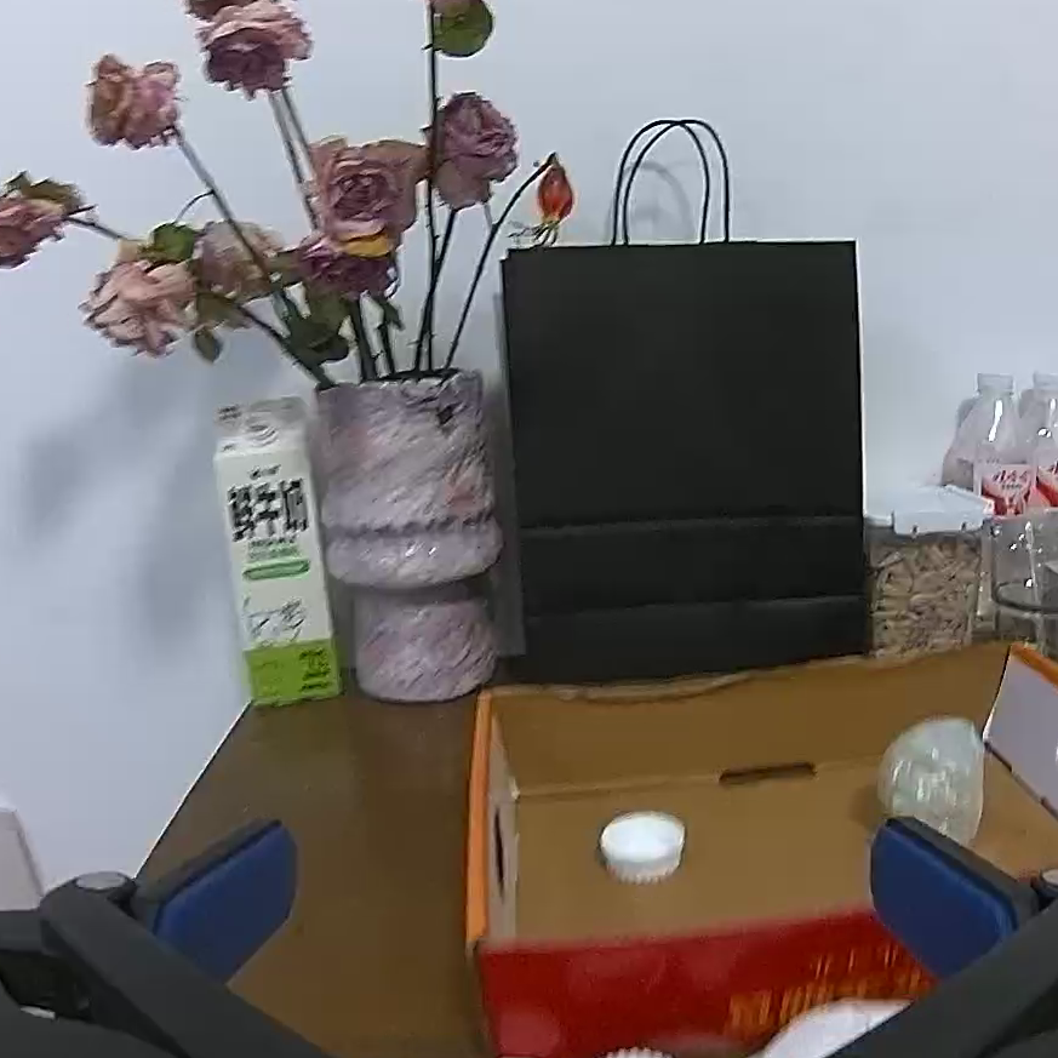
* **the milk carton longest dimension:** 23.2 cm
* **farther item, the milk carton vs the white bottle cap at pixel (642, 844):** the milk carton
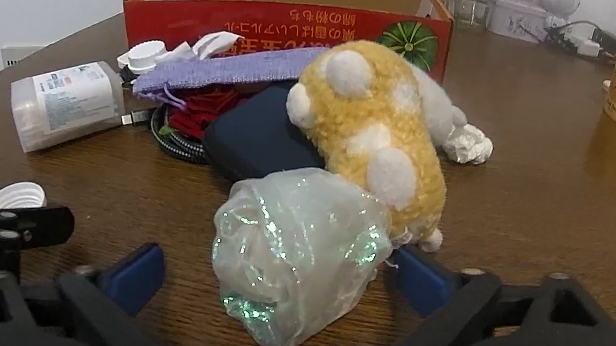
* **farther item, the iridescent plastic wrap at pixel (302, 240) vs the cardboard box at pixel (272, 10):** the cardboard box
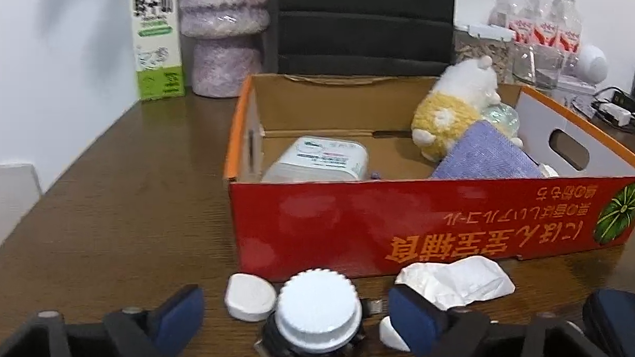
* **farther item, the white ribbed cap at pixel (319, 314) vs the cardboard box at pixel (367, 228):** the cardboard box
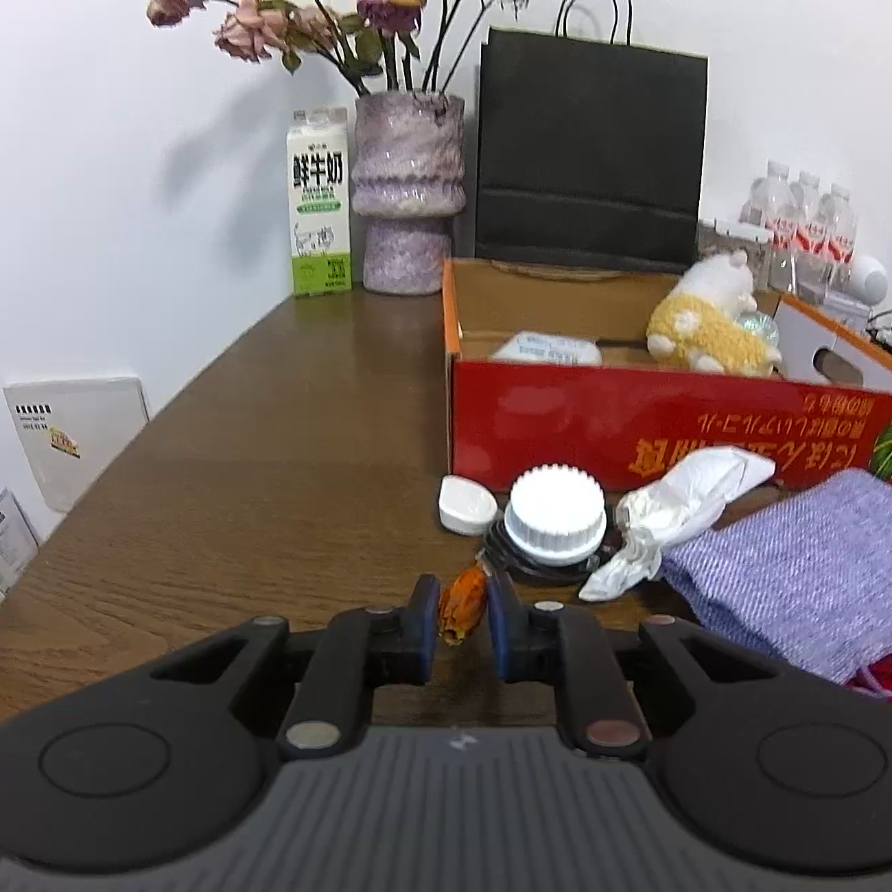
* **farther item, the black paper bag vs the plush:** the black paper bag
